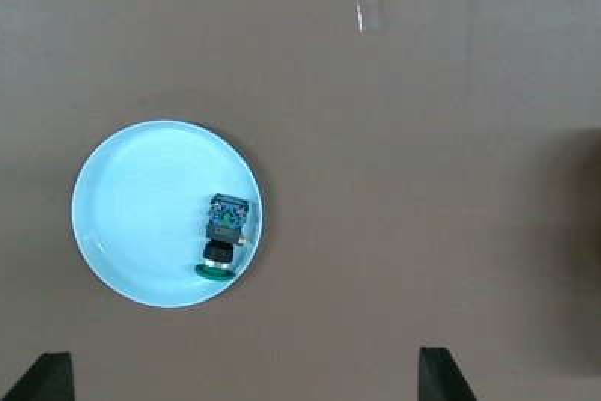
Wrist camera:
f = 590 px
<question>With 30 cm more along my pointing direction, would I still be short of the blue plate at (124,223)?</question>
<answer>Yes</answer>
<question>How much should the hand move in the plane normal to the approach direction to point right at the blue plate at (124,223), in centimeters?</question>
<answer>Left by 15.3 cm, down by 5.9 cm</answer>
